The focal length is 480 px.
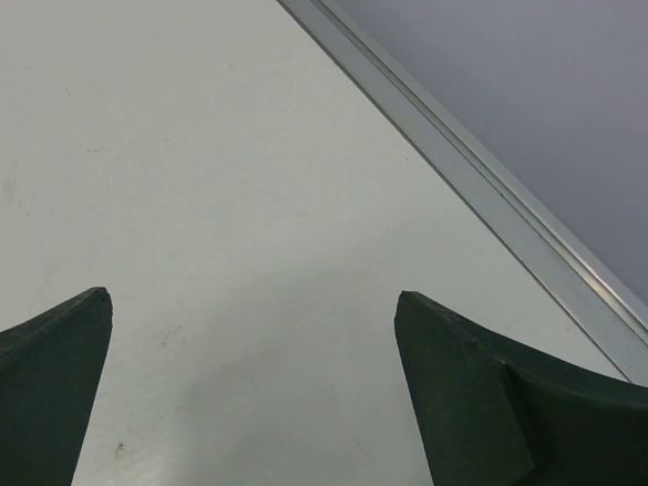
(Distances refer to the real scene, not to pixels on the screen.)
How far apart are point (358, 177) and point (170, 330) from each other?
5.62 inches

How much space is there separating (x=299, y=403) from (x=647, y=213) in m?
0.209

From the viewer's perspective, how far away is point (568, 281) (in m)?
0.274

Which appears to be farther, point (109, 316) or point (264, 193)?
point (264, 193)

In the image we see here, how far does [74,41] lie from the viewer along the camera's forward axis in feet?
1.123

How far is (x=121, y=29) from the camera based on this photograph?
1.161 feet

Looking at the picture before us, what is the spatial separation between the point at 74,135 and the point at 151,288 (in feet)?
0.419

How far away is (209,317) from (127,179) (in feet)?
0.345

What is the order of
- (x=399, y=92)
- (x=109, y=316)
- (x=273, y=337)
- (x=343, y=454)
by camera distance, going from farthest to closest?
(x=399, y=92), (x=273, y=337), (x=343, y=454), (x=109, y=316)

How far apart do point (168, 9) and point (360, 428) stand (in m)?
0.341

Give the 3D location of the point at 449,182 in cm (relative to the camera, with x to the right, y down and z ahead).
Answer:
(7.6, -3.8, 30.7)

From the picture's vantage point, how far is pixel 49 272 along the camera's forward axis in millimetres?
241

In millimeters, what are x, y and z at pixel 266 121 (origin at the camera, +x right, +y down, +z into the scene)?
(-39, -80, 315)

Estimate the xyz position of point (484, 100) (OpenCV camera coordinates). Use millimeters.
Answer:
(105, -95, 332)

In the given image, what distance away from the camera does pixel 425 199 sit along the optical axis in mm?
292

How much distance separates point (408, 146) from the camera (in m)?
0.313

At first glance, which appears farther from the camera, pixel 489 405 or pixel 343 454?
pixel 343 454

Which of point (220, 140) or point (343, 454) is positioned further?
point (220, 140)

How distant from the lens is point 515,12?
0.288 meters

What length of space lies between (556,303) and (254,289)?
0.517ft

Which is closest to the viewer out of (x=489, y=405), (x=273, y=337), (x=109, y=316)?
(x=489, y=405)

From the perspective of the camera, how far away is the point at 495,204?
298 mm

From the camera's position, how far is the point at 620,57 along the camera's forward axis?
9.94 inches
